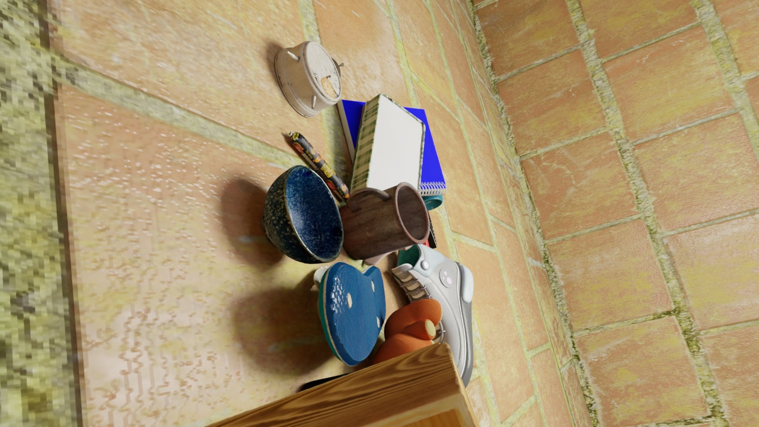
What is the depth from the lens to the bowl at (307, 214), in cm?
61.9
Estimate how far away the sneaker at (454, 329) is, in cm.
88.6
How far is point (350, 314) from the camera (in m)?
0.64
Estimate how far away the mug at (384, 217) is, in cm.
77.0
